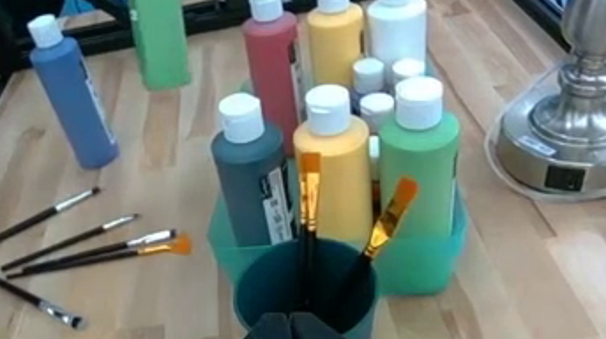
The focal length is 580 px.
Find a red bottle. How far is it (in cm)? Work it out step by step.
Location: (272, 25)
Endpoints: (249, 71), (298, 66)
Span in pixels = sqrt((298 - 249)^2 + (71 - 66)^2) = 49 px
Real span: about 4.5 cm
Depth = focal length * real span / span in pixels = 580 * 4.5 / 49 = 53.3 cm
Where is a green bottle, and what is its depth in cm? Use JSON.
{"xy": [421, 128], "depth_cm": 34.7}
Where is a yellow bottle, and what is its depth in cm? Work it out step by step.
Location: (336, 20)
Endpoints: (310, 30), (361, 30)
Span in pixels = 361 - 310 = 51 px
Real span: about 4.4 cm
Depth = focal length * real span / span in pixels = 580 * 4.4 / 51 = 50.0 cm
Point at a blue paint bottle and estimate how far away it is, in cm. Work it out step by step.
Location: (57, 55)
Endpoints: (38, 19), (105, 163)
Span in pixels = sqrt((105 - 38)^2 + (163 - 19)^2) = 159 px
Real span: about 16.3 cm
Depth = focal length * real span / span in pixels = 580 * 16.3 / 159 = 59.5 cm
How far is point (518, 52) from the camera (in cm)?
65.9
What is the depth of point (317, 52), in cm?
51.2
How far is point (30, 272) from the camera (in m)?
0.538
